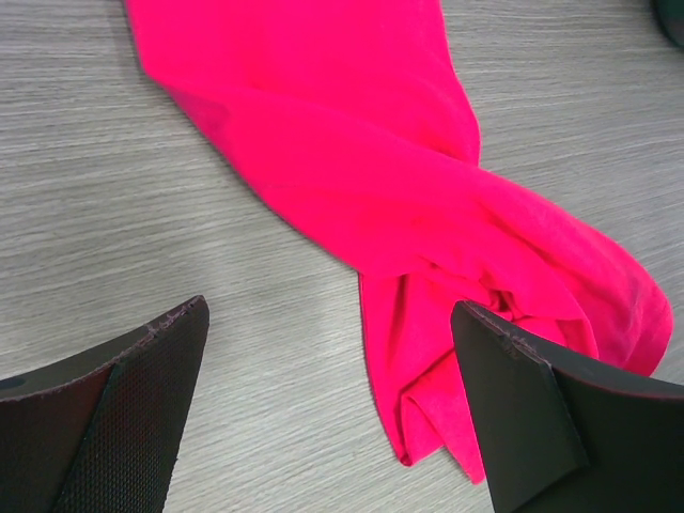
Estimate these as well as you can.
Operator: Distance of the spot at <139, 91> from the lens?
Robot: 8.8 inches
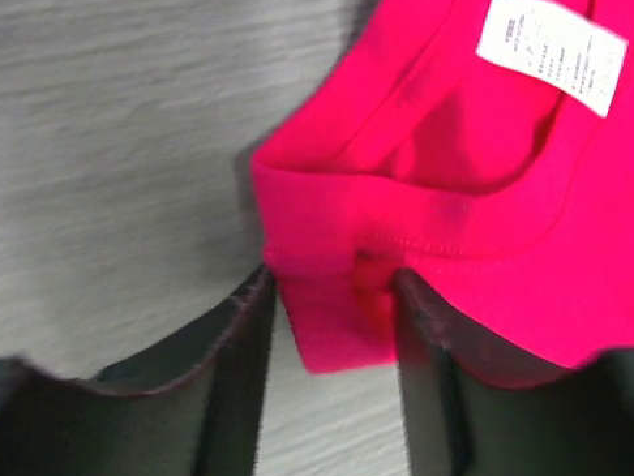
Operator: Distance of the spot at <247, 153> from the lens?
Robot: 5.7 inches
